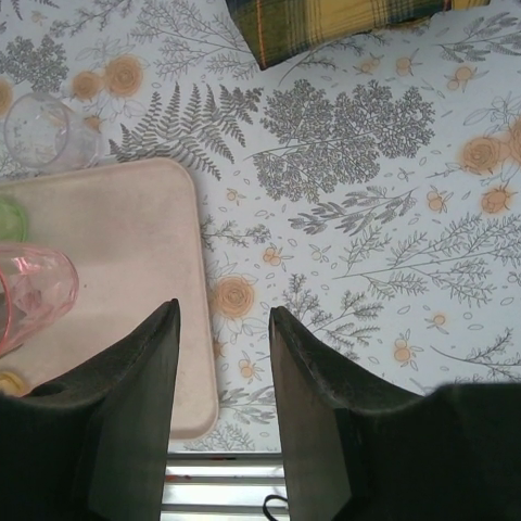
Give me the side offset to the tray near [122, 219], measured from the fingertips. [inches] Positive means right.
-4.1
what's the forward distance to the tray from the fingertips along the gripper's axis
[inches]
8.5
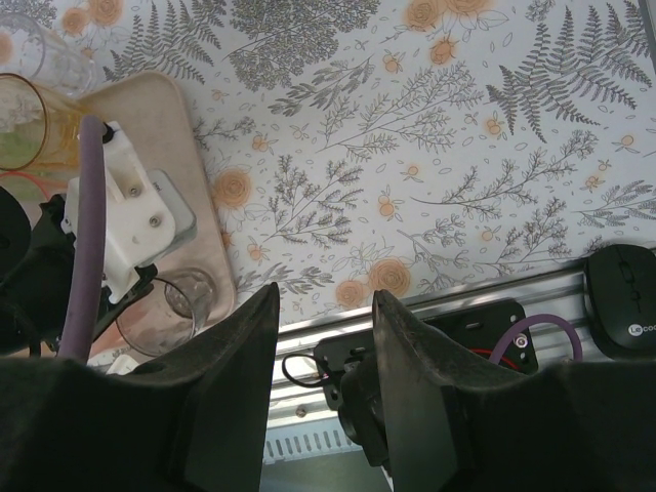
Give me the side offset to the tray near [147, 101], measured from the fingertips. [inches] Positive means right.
-7.5
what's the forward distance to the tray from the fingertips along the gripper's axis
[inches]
11.8
